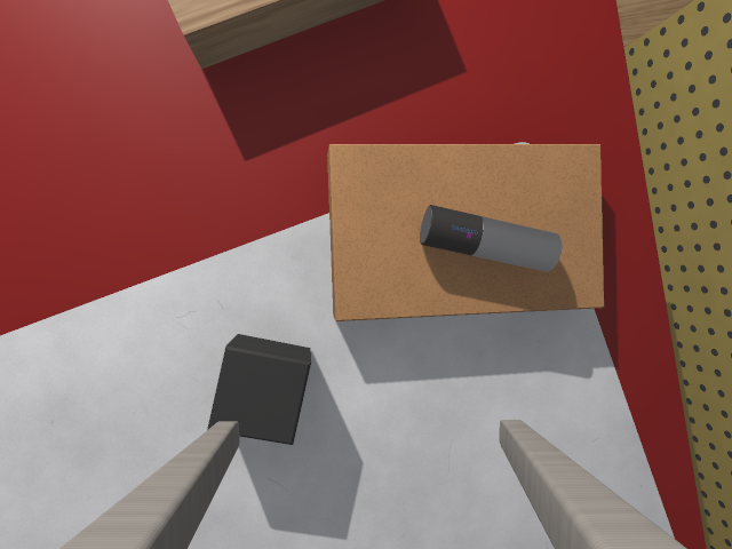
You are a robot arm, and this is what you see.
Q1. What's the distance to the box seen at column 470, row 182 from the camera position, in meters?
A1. Its depth is about 0.25 meters.

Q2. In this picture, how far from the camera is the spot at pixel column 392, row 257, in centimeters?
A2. Roughly 24 centimeters from the viewpoint.

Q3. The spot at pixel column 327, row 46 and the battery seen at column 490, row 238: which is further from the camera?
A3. The spot at pixel column 327, row 46 is the more distant one.

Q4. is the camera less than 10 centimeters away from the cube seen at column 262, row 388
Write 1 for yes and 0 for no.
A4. 0

